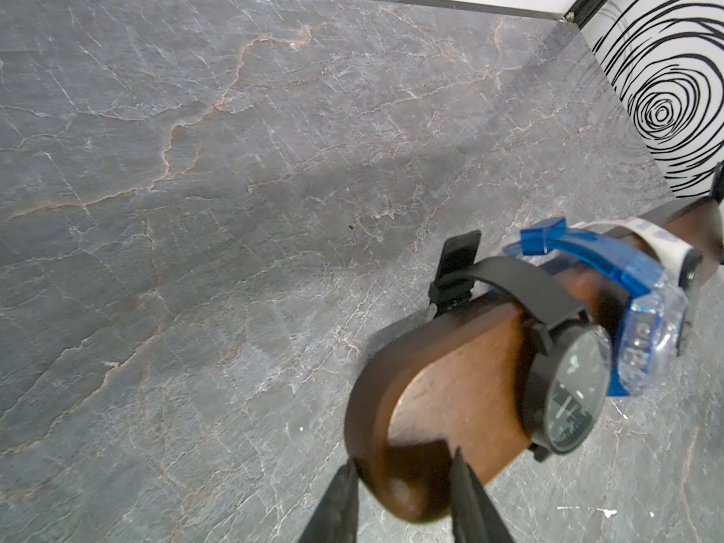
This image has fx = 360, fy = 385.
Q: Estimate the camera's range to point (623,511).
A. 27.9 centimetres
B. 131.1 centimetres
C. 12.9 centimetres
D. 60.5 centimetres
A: A.
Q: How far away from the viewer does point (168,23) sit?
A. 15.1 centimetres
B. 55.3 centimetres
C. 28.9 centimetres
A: C.
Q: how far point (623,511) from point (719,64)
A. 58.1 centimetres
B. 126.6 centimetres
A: A.
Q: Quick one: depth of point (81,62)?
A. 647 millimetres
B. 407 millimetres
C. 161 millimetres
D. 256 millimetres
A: D.
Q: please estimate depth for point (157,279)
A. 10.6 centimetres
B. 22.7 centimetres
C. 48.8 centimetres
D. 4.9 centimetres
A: B.
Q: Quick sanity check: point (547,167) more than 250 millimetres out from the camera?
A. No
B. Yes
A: B.
